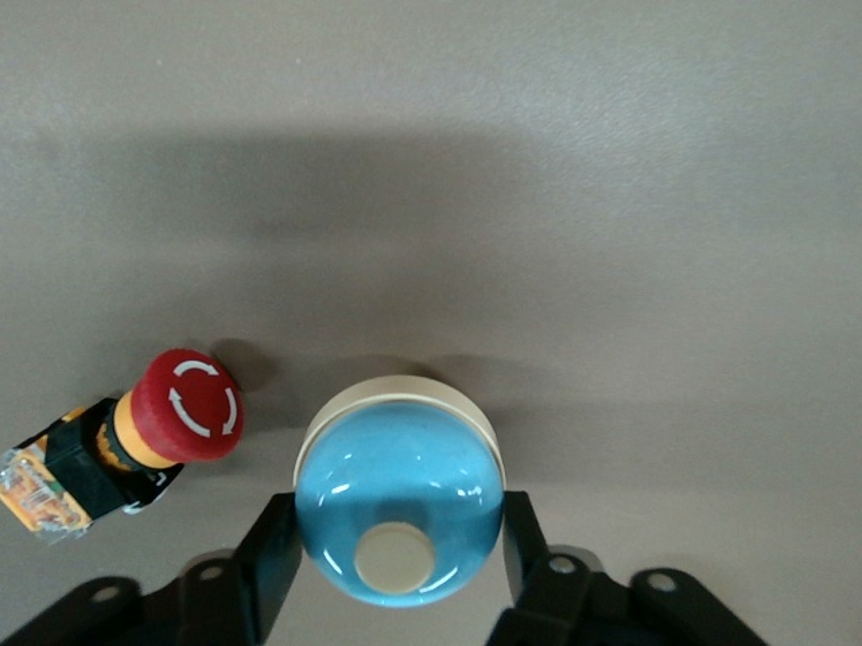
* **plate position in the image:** Plate not found
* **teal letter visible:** No
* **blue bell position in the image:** 400,506
